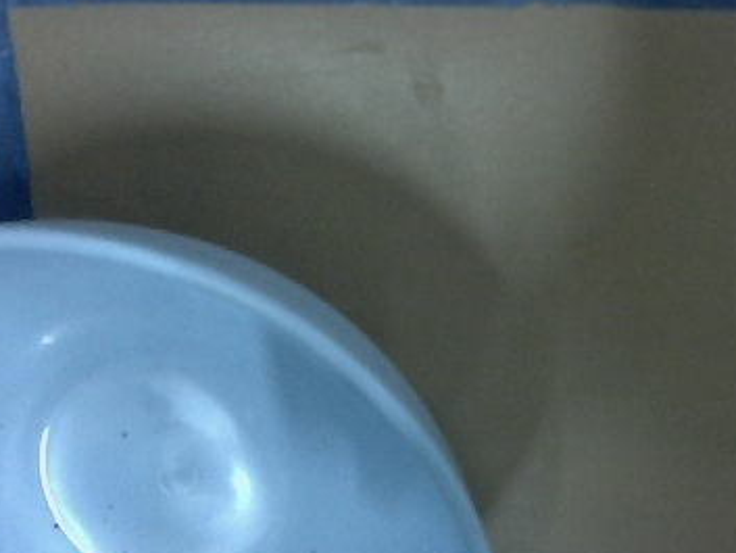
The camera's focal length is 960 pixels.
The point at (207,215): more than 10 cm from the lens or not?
Yep

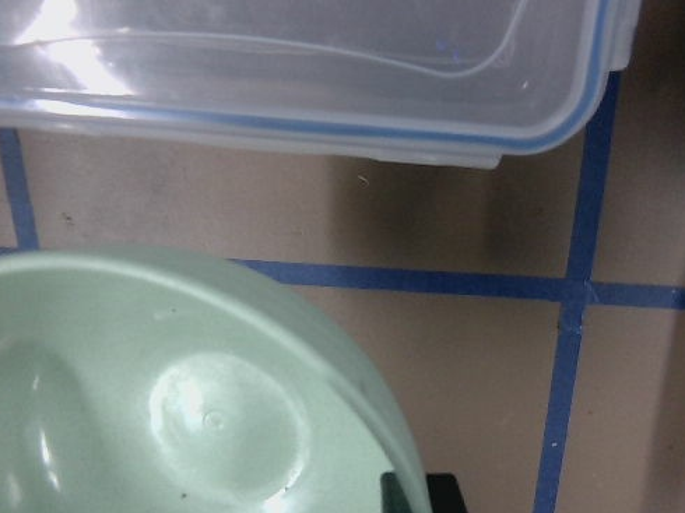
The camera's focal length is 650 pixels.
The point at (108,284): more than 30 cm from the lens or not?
Nope

